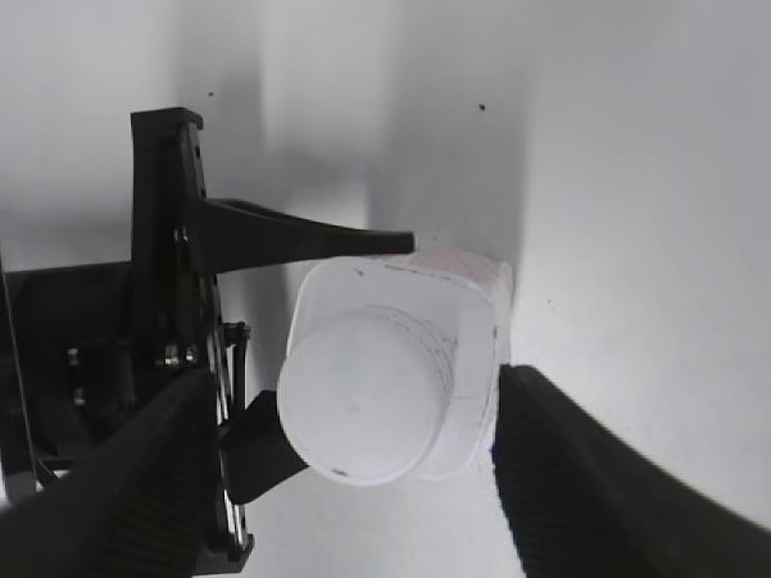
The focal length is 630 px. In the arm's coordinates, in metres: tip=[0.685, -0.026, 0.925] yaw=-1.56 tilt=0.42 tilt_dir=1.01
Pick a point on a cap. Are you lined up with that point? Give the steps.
Cap: pixel (363, 401)
Where the gripper would land: (387, 381)
Gap right in the picture ≈ -0.005 m
Gap up in the picture ≈ -0.005 m
Picture right, in the arm's axes = (cos(yaw), sin(yaw)) = (cos(-1.56), sin(-1.56)) = (0.011, -1.000)
Picture up, in the arm's axes = (-sin(yaw), cos(yaw)) = (1.000, 0.011)
Move = gap right * picture right + gap up * picture up = -0.005 * (0.011, -1.000) + (-0.005) * (1.000, 0.011) = (-0.005, 0.005) m
Goal = tip + move = (0.685, -0.026) + (-0.005, 0.005) = (0.680, -0.021) m
Length of the move = sqrt((-0.005)^2 + 0.005^2) = 0.007 m
Lined up (within 0.02 m)? 0.007 < 0.02, so yes
